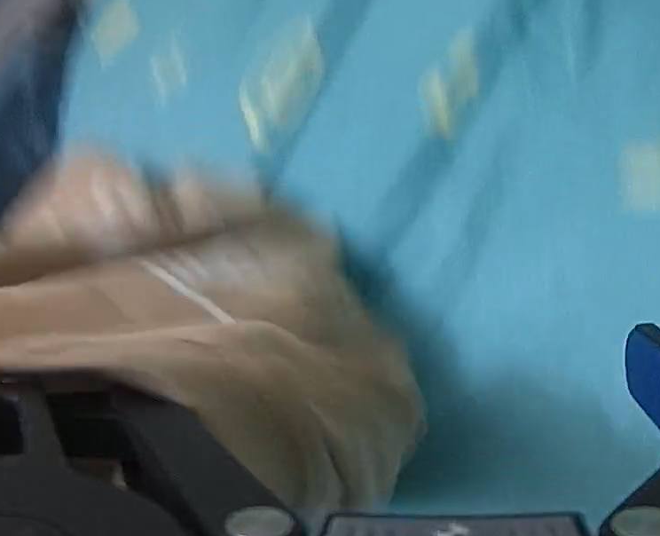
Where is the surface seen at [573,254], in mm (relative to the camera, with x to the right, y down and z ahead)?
(87, -4, 226)

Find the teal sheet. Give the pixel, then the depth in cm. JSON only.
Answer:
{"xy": [533, 117], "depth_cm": 27.0}

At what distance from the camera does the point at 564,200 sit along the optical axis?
0.239m

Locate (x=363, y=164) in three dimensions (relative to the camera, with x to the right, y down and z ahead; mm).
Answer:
(16, -51, 320)

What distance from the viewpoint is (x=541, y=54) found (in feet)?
0.936

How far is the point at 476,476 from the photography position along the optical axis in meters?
0.211

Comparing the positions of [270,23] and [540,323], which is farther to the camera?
[270,23]

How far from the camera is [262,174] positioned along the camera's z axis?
0.373 meters

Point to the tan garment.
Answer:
[134,330]

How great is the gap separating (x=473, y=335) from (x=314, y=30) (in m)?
0.264

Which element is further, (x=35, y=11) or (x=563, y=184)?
(x=35, y=11)

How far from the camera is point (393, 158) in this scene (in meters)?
0.307

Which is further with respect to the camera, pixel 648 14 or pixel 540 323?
pixel 648 14

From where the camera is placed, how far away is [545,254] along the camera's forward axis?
234mm

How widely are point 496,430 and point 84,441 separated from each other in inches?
6.22

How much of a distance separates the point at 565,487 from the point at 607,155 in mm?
128

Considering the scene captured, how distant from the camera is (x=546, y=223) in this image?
0.240 metres

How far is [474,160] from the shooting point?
0.907 feet

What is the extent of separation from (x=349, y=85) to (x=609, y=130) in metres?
0.163
